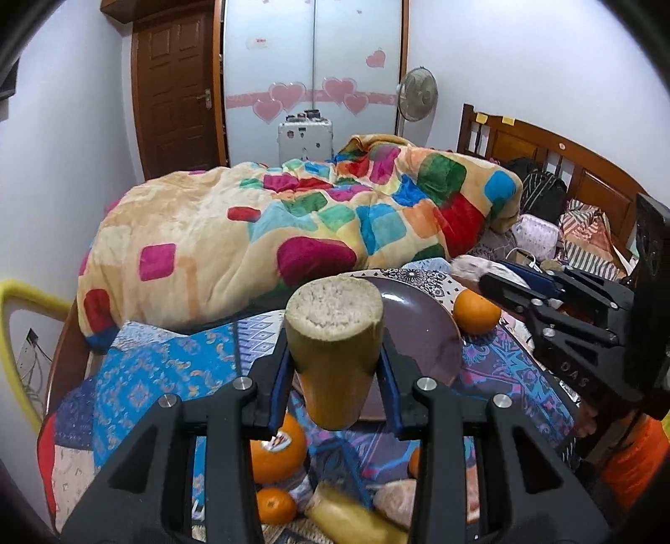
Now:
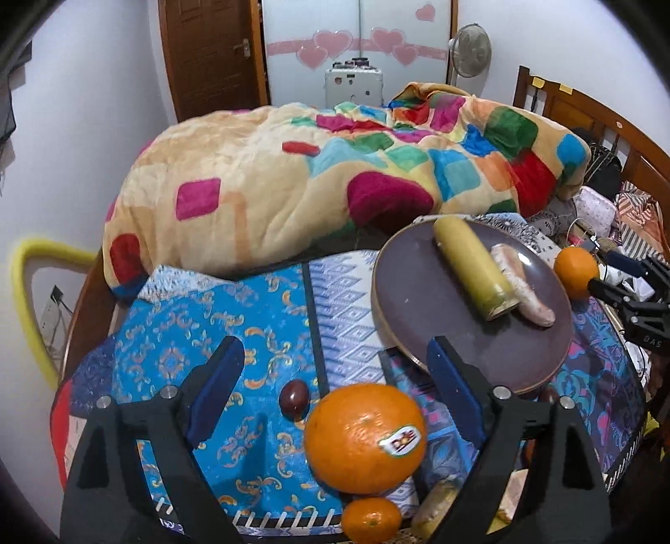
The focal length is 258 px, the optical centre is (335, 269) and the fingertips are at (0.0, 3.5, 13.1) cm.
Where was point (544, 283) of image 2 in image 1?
[430, 326]
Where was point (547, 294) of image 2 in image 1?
[433, 336]
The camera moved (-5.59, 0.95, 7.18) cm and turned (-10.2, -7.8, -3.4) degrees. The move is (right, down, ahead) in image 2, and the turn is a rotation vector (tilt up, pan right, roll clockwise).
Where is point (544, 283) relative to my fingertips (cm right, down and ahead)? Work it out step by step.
Same point in image 1: (430, 326)
Lens distortion: too large to triangulate
Depth by eye: about 19.7 cm
Right of the camera: about 21.0 cm
Down from the camera: about 1.4 cm
Offset = (right, down, depth) - fingertips = (21.0, 1.4, 19.7) - (0.0, 3.5, 13.1) = (21.0, -2.1, 6.6) cm
Between the fingers? no
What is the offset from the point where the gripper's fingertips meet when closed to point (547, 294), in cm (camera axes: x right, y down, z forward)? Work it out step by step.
Same point in image 1: (433, 336)
Lens distortion: too large to triangulate
Depth by eye: about 18.8 cm
Right of the camera: about 20.7 cm
Down from the camera: about 2.4 cm
Offset = (right, down, depth) - fingertips = (20.7, 2.4, 18.8) - (0.0, 3.5, 13.1) = (20.7, -1.1, 5.7) cm
Between the fingers? no
